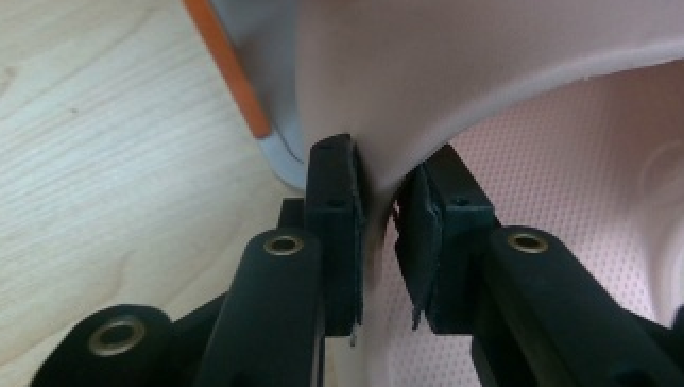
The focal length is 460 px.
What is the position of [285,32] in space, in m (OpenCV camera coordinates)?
(-0.024, -0.069, 0.196)

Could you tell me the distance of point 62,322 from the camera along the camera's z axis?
0.179m

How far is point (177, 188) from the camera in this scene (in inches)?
7.43

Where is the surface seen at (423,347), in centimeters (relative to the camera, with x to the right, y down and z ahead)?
(3.0, 5.7, 17.1)

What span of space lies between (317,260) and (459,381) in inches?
4.79

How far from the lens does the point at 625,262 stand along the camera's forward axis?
0.178 meters

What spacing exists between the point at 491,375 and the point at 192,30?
0.185 meters

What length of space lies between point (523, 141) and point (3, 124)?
0.711 ft

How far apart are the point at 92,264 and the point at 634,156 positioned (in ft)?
0.717

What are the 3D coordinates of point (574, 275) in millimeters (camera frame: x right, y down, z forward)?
(35, 12, 68)

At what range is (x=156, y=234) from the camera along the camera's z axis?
0.608 ft

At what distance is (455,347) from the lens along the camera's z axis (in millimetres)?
170

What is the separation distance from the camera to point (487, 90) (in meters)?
0.090

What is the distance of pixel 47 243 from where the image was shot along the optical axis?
0.604ft

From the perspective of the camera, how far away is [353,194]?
0.088 meters

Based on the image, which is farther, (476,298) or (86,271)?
(86,271)

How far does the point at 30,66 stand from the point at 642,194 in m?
0.259

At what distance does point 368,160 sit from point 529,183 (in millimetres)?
103

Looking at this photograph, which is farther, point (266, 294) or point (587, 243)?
point (587, 243)

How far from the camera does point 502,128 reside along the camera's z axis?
18.6 centimetres
